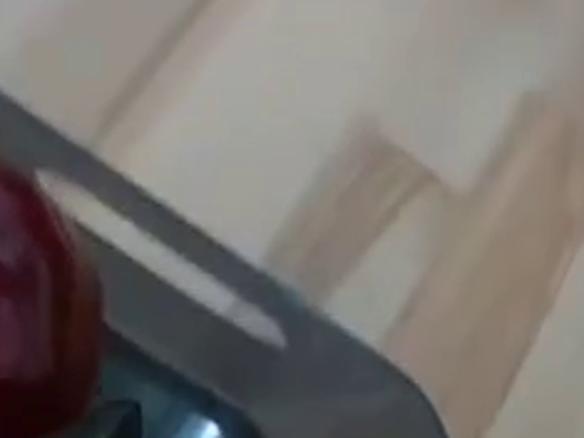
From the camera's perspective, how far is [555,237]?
262 mm

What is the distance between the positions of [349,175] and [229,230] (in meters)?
0.041

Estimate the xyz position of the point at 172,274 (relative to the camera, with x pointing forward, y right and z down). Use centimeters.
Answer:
(22.2, -3.2, 1.6)

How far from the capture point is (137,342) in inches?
8.45

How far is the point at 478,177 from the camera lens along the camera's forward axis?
0.259 m

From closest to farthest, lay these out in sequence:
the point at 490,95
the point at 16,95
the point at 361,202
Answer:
the point at 16,95 < the point at 361,202 < the point at 490,95

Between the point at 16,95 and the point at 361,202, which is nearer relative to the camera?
the point at 16,95

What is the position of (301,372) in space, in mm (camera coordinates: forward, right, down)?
(226, 3, 43)

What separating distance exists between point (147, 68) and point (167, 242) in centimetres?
5.1

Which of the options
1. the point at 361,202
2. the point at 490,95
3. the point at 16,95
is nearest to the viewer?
the point at 16,95

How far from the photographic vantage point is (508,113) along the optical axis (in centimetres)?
26.9

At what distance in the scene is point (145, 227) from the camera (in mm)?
224

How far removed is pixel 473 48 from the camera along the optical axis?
0.271 meters

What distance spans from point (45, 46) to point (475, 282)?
143 millimetres

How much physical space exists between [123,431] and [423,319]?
15.5cm

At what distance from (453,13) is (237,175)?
97mm

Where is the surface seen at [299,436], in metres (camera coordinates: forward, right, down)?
(0.221, 0.002, 0.061)

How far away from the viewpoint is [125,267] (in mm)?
220

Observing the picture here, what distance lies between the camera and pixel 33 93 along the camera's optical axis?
22.5 cm

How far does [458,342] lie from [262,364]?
62mm

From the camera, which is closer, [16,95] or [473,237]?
[16,95]

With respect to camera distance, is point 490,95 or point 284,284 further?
point 490,95

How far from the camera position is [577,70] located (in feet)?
0.925
